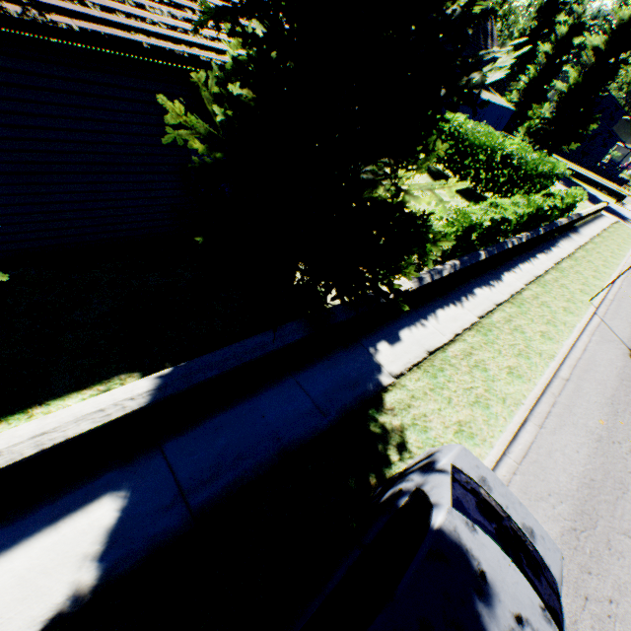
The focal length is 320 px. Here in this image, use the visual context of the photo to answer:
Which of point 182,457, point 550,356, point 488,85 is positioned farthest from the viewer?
point 488,85

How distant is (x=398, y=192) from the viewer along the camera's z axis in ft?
18.0

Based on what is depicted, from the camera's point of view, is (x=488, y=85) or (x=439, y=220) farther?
(x=488, y=85)

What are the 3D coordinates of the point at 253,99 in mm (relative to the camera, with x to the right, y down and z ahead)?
(-826, -2899, 4227)

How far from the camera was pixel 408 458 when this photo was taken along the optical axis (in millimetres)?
5023

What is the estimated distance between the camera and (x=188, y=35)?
490 cm

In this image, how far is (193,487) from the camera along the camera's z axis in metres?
3.87

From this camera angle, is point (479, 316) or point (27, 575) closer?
point (27, 575)

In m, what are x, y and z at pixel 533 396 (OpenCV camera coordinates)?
(4.87, 1.81, 7.04)

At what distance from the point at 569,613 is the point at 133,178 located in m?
9.55

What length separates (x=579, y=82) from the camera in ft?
109

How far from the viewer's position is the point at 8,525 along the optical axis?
10.4 feet

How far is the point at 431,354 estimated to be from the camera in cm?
699

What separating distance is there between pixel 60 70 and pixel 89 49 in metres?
0.65

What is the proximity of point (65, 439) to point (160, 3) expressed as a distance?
6068 mm

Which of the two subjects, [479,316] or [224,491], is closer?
[224,491]

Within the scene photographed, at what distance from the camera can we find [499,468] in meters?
5.57

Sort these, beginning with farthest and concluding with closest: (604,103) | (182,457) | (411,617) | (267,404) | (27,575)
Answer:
1. (604,103)
2. (267,404)
3. (182,457)
4. (27,575)
5. (411,617)

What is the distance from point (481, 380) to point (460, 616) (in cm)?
519

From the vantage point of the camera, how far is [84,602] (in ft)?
9.71

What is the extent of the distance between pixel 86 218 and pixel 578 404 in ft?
37.0

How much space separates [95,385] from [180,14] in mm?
5725

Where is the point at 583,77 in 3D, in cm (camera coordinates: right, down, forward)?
(2781, -2474, 3278)
